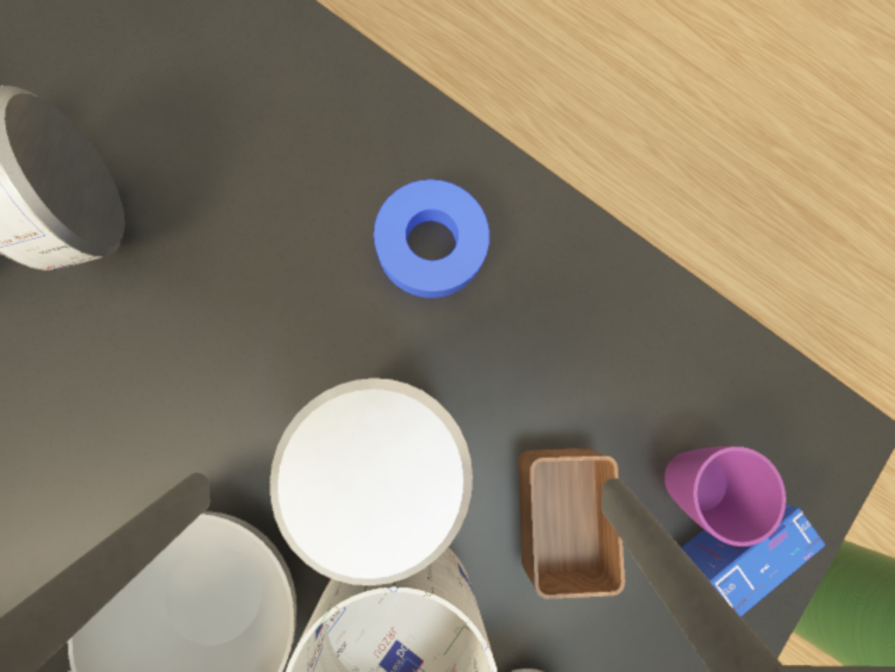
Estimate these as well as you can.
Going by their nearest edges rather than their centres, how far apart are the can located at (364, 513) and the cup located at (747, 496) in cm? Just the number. 12.5
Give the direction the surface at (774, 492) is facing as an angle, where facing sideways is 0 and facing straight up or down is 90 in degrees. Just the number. 7
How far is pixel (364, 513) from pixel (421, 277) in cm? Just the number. 14.3
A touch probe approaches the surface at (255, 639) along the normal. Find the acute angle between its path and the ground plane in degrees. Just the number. 55
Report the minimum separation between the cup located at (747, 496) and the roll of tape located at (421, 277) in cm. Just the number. 16.1
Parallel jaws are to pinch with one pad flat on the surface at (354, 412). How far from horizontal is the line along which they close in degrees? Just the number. 90
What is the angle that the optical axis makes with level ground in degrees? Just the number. 83
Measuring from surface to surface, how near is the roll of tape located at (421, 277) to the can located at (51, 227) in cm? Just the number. 14.4
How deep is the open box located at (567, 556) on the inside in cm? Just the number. 2.9
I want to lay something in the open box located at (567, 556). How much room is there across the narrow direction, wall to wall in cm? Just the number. 4.5
